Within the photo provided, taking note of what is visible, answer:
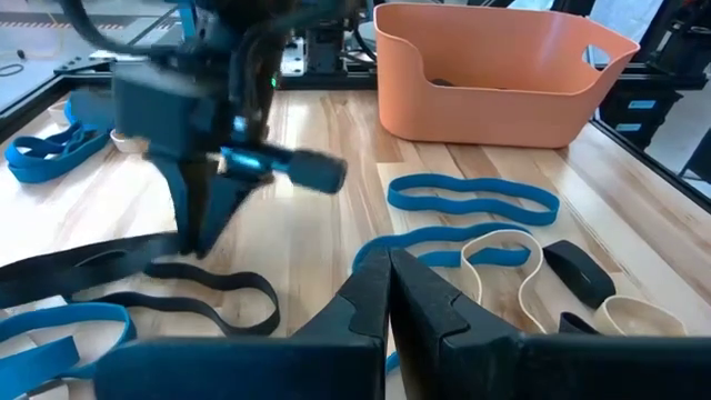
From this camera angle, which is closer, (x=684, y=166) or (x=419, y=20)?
(x=419, y=20)

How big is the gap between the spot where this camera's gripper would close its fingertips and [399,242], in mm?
184

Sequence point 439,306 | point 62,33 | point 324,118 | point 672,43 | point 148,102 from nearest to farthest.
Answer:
point 439,306
point 148,102
point 324,118
point 672,43
point 62,33

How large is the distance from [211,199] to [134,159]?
0.199 m

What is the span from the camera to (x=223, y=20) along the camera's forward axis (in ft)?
0.660

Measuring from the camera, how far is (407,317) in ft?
0.261

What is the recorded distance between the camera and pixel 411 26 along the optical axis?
0.494 meters

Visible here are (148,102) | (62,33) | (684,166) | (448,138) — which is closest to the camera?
(148,102)

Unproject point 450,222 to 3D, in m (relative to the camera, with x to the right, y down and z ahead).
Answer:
(0.082, 0.018, 0.321)

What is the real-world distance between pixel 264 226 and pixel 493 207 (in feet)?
0.678

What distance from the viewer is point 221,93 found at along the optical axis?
7.25 inches

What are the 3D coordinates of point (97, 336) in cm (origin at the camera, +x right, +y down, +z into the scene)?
(-16.3, 8.3, 22.3)

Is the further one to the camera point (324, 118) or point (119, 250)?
point (324, 118)

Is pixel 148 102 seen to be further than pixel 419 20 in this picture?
No

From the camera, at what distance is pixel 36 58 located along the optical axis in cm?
309.9

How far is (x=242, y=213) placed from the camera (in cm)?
32.0

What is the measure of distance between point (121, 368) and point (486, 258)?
27.7 cm

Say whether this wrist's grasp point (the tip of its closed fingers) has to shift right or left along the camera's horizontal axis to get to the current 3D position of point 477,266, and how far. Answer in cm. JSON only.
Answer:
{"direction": "right", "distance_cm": 8.4}

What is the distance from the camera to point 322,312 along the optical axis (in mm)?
67

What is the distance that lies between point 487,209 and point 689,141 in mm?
2627

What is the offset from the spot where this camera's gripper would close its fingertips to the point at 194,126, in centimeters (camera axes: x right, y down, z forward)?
(-9.2, -5.8, 7.0)

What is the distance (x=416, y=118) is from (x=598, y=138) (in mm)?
252

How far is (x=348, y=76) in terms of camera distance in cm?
54.5

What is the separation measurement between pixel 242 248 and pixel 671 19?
76.6cm

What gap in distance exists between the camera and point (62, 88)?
49.4 centimetres

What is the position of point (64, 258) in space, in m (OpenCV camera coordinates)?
(-0.210, 0.040, 0.256)

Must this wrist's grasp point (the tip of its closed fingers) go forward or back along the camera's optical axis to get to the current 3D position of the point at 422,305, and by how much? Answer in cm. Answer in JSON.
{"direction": "back", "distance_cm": 4.0}
